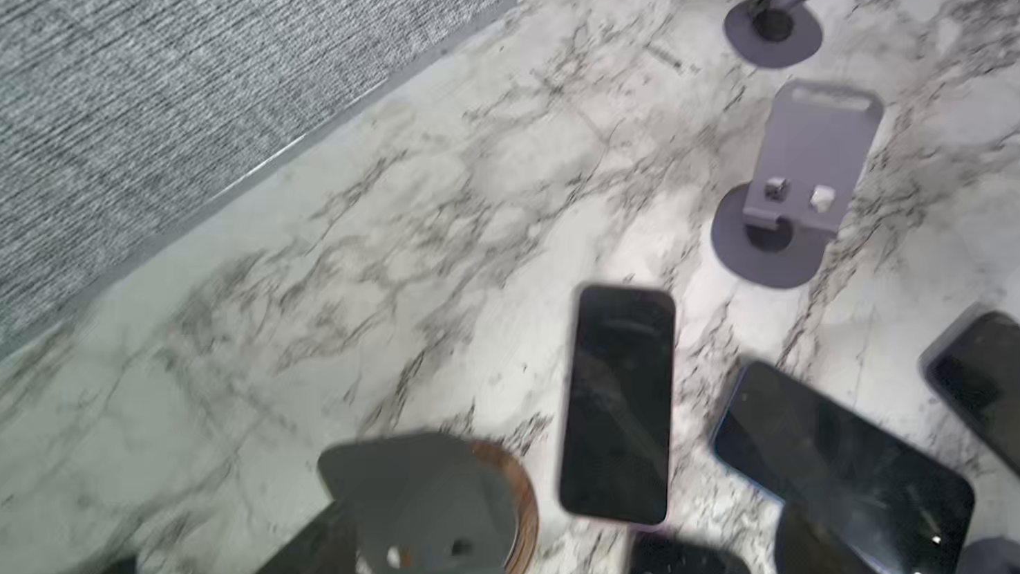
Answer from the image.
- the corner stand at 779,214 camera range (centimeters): 29.6
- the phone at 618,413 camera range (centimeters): 30.9
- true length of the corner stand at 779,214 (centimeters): 13.4
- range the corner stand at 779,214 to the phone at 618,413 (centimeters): 15.9
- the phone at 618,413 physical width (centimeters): 6.8
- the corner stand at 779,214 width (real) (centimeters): 6.0
